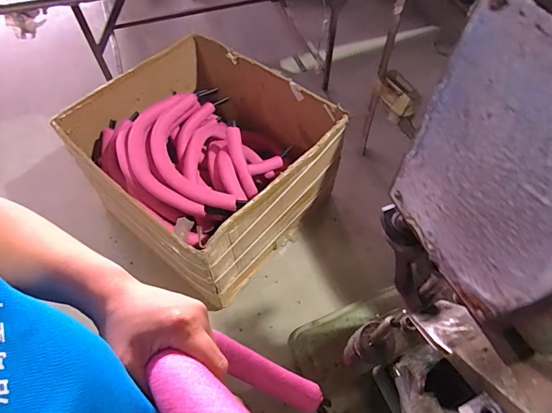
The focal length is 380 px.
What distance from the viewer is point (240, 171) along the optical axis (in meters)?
1.302

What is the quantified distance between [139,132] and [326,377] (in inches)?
39.22

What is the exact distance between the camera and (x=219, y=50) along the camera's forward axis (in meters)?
1.388

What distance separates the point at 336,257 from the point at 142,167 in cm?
81.6

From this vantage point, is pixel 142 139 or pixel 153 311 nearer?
pixel 153 311

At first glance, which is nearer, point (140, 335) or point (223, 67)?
point (140, 335)

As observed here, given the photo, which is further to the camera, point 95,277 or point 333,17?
point 333,17

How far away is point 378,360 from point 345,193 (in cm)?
123.9

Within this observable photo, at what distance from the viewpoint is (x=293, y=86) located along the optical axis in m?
1.323

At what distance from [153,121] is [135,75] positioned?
0.230 m

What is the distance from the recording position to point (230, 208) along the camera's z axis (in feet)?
3.659

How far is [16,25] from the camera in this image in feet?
3.681

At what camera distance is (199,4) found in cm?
191.5

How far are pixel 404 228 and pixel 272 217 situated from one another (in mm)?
1015

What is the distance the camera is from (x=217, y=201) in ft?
3.649

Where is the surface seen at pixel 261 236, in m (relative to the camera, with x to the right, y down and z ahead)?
(-0.048, 0.101, 1.255)

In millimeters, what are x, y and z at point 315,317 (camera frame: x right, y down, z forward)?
(145, 408, 1380)

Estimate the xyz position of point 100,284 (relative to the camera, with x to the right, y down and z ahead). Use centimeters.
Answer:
(-14.9, 6.6, 32.3)

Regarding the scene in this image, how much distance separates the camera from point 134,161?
1212 mm

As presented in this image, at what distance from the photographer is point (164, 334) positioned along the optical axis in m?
0.295

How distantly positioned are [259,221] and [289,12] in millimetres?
1501

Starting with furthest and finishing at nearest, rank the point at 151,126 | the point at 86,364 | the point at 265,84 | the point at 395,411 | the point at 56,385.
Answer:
1. the point at 265,84
2. the point at 151,126
3. the point at 395,411
4. the point at 86,364
5. the point at 56,385

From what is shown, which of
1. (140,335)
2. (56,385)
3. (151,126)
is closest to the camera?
(56,385)
